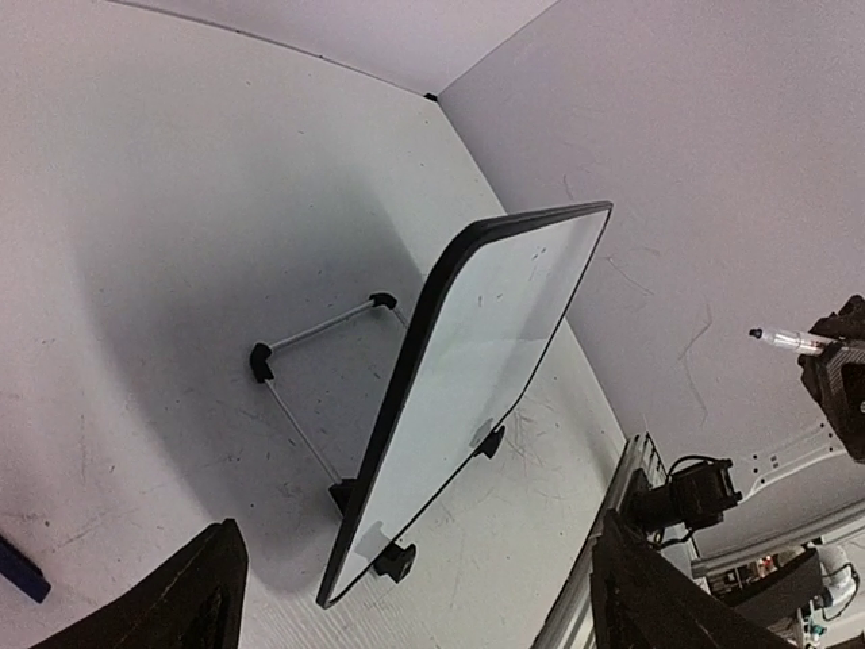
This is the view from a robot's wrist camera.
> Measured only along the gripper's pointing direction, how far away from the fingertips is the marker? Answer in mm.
~81 millimetres
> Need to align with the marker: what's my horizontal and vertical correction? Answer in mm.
right by 174 millimetres / up by 6 millimetres
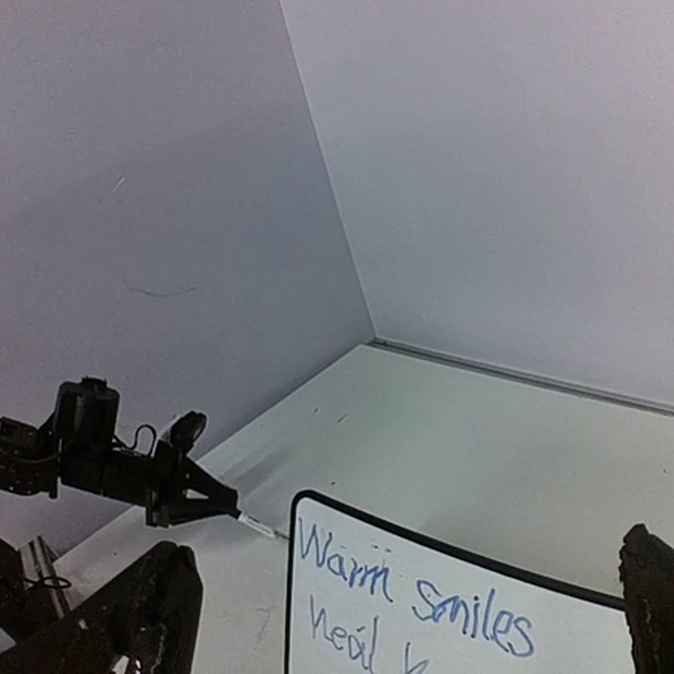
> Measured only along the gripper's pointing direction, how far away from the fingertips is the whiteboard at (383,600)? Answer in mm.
~139 millimetres
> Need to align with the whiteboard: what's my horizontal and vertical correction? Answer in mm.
left by 17 millimetres / down by 227 millimetres
